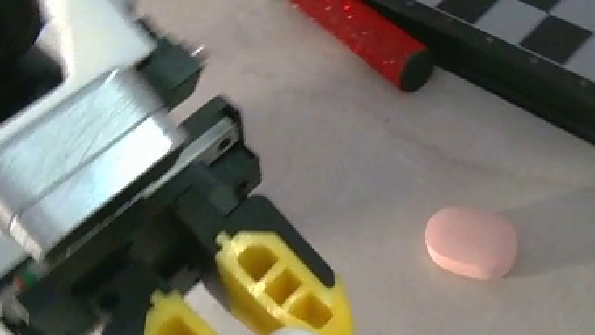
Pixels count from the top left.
- In camera-relative terms, what left/right, up/down and forward/back movement carries the red glittery tube at [392, 54] to the position of the pink pebble-shaped case at [471, 241]? (Unit: inches)
- Right: 1.7 inches; down: 5.5 inches; back: 3.6 inches
- In terms of width, is the pink pebble-shaped case at [471, 241] smaller than 4 inches?
- Yes
